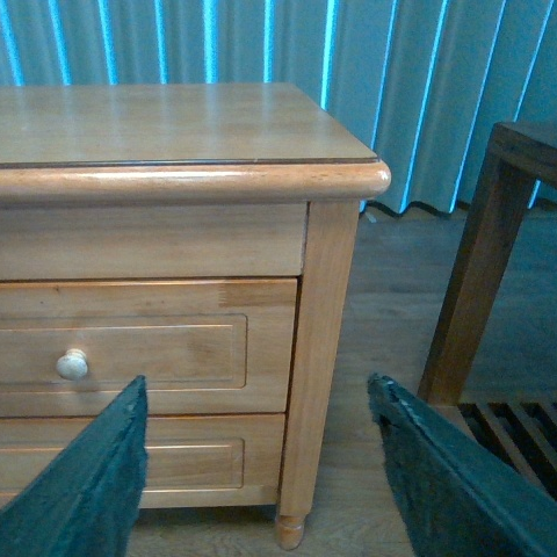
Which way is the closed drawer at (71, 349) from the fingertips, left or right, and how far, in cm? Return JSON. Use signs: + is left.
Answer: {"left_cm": 13}
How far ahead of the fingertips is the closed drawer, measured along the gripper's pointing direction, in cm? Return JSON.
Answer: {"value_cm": 23}
